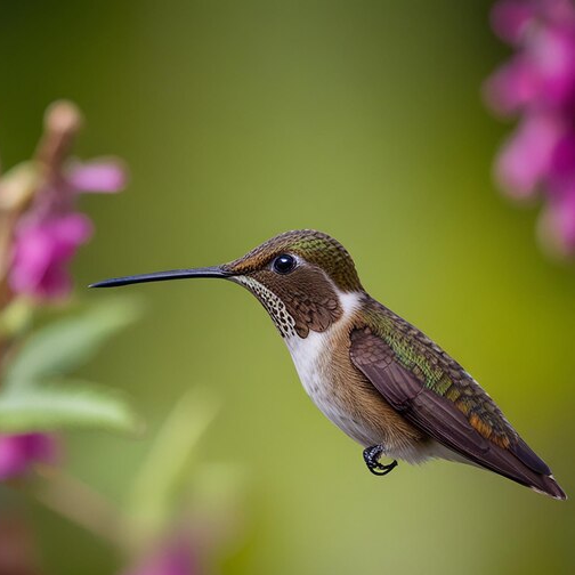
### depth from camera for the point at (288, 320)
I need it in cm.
25.7

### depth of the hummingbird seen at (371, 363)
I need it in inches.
10.6

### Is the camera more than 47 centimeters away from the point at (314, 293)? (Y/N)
N

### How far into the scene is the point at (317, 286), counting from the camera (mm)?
265

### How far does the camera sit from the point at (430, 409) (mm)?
270

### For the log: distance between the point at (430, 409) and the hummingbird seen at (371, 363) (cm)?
1.1

